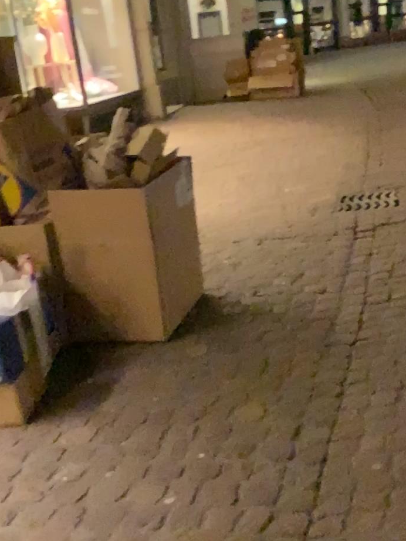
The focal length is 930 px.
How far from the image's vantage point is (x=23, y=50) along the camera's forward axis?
4.37 meters

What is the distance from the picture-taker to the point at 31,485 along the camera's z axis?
8.97ft

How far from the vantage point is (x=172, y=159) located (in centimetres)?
387

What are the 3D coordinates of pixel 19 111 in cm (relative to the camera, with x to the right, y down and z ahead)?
(-69, -59, 361)

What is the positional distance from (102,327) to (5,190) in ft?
2.11

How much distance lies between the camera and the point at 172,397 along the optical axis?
10.4 ft

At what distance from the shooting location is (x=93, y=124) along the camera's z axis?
4168mm

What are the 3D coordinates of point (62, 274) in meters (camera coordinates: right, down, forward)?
(-0.55, 0.02, 3.74)

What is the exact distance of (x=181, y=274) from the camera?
12.1 feet

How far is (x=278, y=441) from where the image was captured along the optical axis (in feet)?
9.10

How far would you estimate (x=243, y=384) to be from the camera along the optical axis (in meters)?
3.19

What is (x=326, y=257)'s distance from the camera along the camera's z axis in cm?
444

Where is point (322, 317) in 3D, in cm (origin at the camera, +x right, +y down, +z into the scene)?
(48, 19, 368)
